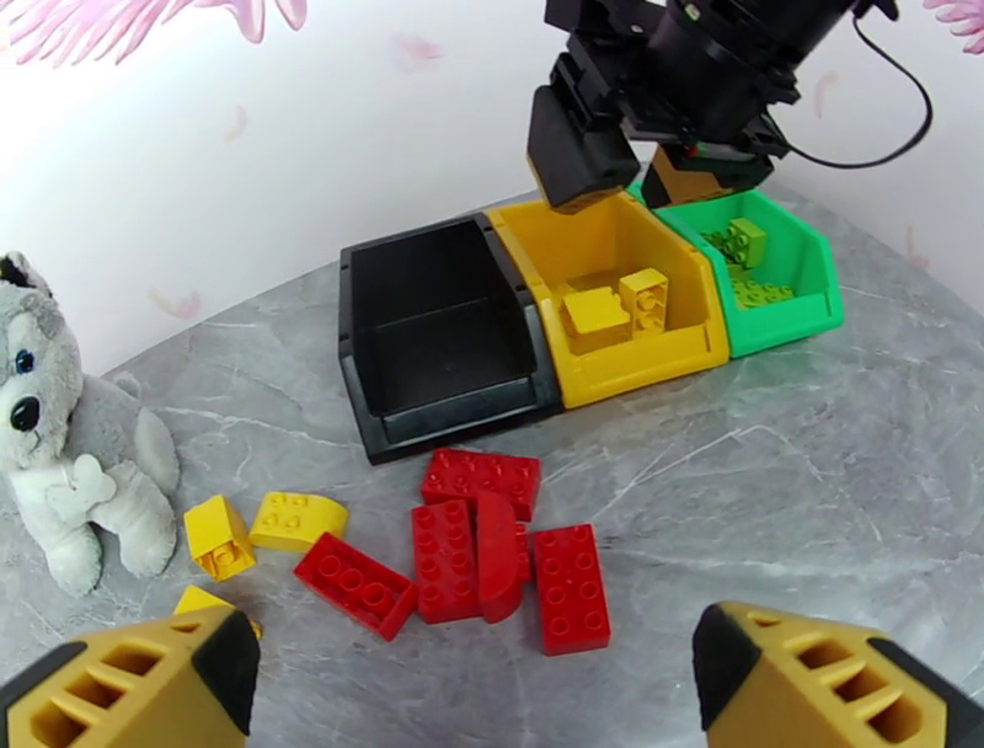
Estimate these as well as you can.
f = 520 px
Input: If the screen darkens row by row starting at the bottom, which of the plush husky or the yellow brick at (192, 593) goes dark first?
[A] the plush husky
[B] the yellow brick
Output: [B] the yellow brick
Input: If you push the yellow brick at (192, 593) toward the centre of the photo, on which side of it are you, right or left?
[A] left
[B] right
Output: [A] left
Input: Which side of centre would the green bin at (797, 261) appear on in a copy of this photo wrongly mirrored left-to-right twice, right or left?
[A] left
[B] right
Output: [B] right
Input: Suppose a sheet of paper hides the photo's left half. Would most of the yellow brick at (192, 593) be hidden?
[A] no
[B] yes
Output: [B] yes
